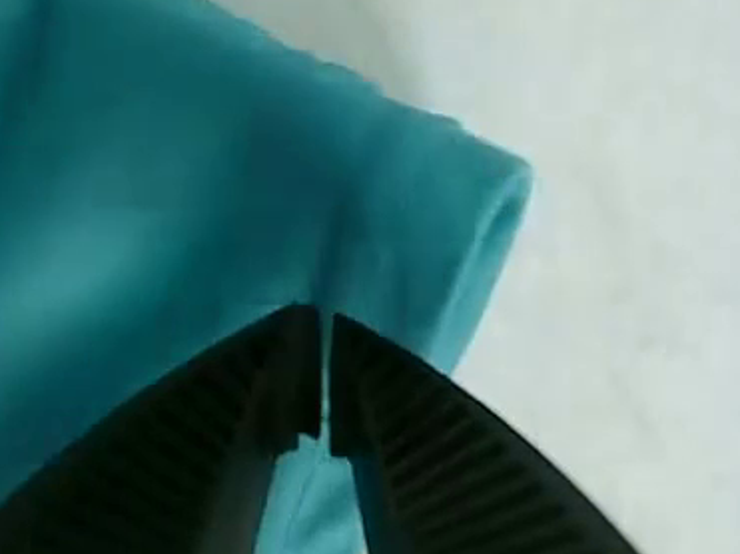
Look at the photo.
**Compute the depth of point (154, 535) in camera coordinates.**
Around 3.5 inches.

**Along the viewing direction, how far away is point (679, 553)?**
Around 7.7 inches.

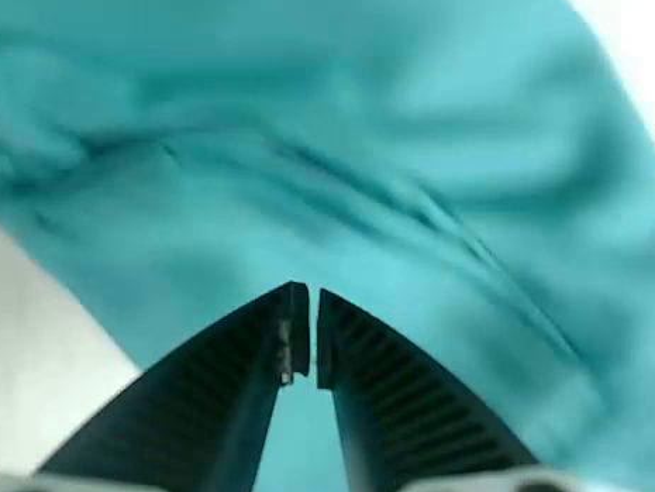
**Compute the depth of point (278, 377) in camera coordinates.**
Around 4.7 inches.

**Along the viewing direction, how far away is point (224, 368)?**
Around 4.1 inches.

